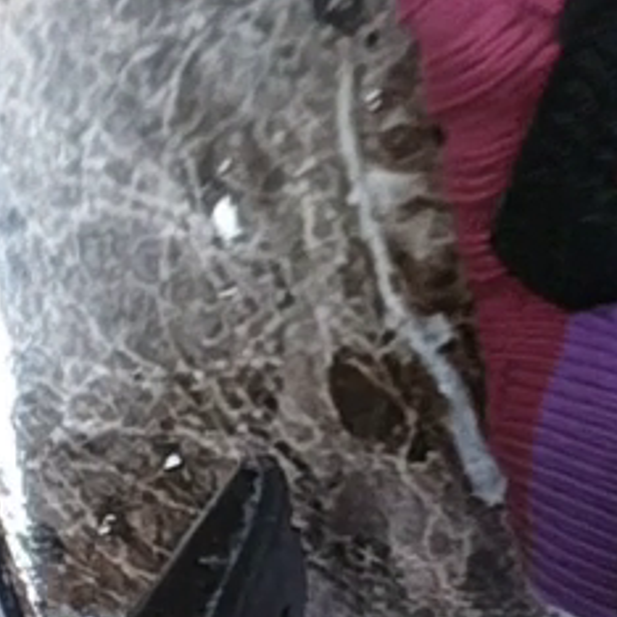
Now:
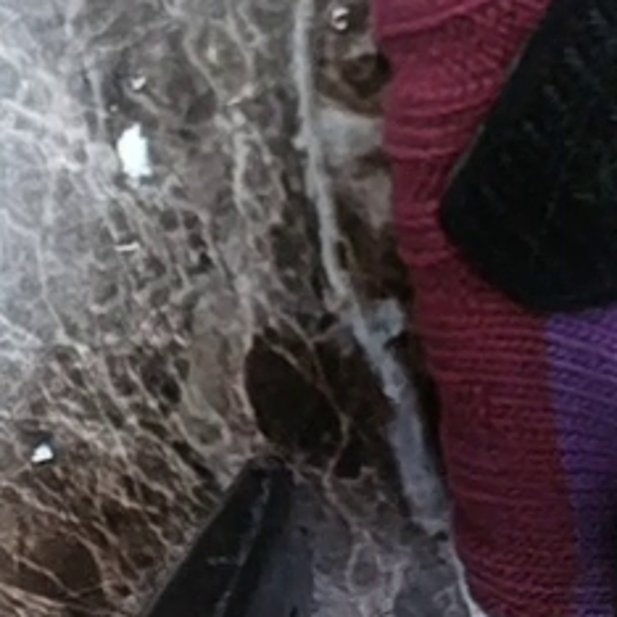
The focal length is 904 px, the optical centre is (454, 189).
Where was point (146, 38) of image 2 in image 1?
[226, 130]
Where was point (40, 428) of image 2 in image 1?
[169, 440]
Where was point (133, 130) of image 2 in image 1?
[224, 202]
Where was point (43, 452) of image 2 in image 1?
[173, 459]
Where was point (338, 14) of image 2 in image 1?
[372, 97]
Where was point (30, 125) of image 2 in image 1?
[143, 205]
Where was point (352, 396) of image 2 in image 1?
[414, 395]
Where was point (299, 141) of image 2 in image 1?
[352, 197]
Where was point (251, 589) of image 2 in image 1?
on the gripper
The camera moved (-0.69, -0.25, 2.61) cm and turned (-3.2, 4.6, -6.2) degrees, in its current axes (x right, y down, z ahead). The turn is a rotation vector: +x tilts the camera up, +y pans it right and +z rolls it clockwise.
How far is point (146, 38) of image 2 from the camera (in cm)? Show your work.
Match in image 1: (226, 130)
Lens distortion: too large to triangulate
Estimated depth ≈ 8.6 cm
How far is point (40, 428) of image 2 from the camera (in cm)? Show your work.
Match in image 1: (169, 440)
Lens distortion: too large to triangulate
Estimated depth ≈ 8.6 cm
